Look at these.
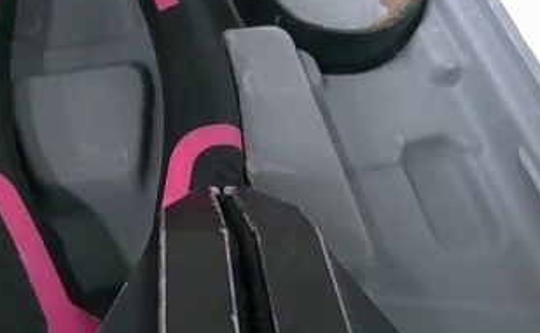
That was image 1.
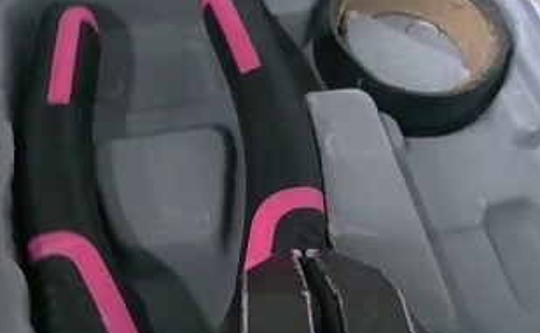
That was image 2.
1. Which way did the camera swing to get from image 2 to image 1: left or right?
Right
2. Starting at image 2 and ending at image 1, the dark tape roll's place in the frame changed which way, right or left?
Left
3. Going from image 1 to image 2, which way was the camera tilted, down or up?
Up
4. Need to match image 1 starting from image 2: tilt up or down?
Down
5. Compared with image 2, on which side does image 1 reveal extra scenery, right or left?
Right
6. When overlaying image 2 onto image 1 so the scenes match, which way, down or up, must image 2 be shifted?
Up
